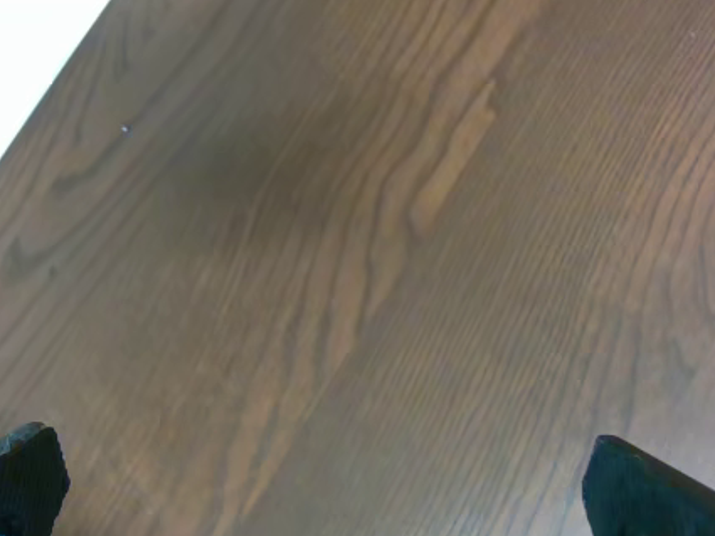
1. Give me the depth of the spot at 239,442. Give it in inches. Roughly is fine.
14 in.
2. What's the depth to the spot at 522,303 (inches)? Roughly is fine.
14 in.
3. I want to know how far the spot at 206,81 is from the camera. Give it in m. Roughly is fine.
0.44 m.
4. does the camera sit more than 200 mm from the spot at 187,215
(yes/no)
Yes.
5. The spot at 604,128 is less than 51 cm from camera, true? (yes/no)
Yes.
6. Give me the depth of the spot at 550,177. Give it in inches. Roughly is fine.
15 in.
